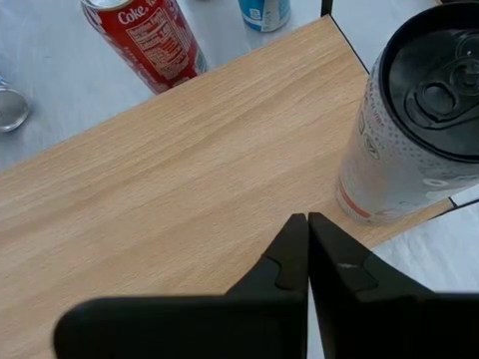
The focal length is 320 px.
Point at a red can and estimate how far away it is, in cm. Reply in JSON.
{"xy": [141, 25], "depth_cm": 22.8}
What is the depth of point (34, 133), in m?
0.339
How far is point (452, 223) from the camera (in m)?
0.278
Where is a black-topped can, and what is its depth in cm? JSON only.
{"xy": [465, 103], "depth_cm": 10.3}
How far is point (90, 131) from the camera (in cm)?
28.2
